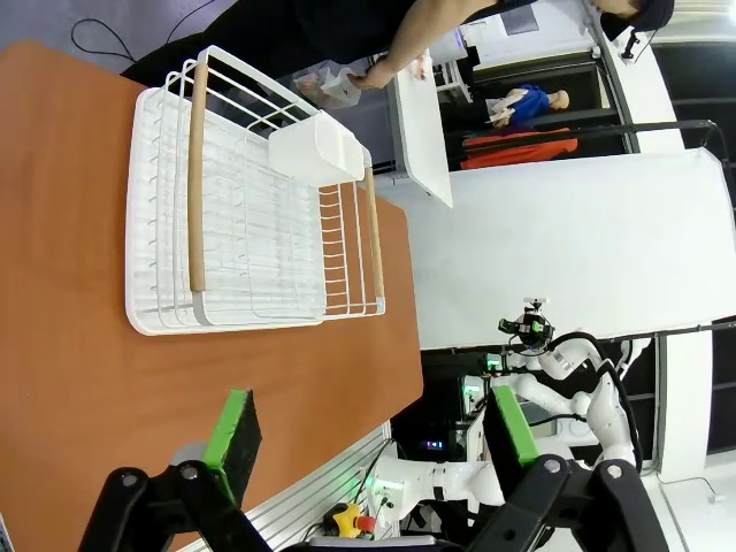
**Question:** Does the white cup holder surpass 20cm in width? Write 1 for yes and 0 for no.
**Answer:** 0

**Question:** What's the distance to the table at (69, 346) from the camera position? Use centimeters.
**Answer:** 34.1cm.

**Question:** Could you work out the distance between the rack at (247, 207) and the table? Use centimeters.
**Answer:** 35.5cm.

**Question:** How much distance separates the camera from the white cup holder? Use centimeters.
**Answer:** 58.9cm.

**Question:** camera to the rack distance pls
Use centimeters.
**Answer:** 62.4cm.

